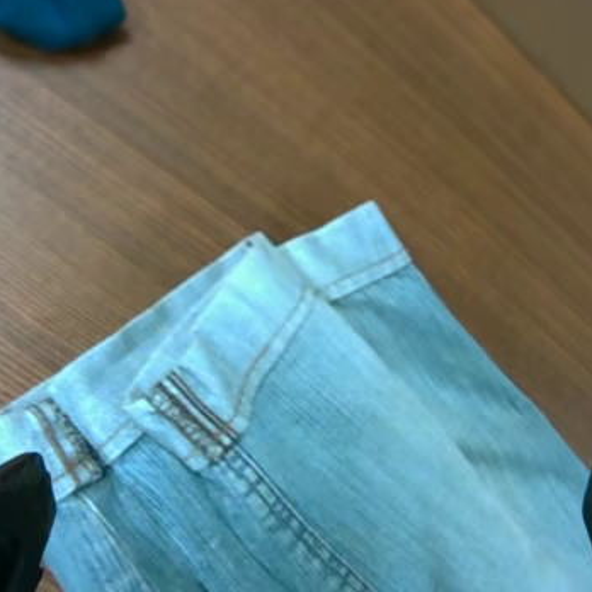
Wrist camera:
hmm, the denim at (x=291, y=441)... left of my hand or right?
Left, judging by the image.
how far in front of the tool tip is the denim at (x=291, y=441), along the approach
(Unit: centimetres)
That'd be 8.4 centimetres.
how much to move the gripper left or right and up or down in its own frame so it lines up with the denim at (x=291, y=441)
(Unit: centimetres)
Go 1.1 centimetres left and 6.6 centimetres down.
